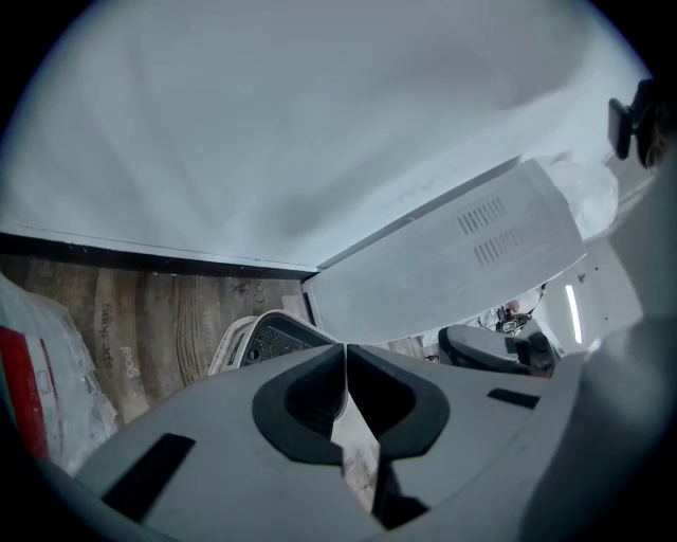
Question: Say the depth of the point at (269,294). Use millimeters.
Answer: 454

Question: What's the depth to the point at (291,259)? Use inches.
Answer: 17.2

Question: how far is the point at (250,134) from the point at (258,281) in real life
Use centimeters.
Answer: 39.2

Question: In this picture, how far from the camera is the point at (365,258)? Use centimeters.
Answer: 44.3

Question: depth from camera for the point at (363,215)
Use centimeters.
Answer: 34.0

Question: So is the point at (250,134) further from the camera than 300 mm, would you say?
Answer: No.

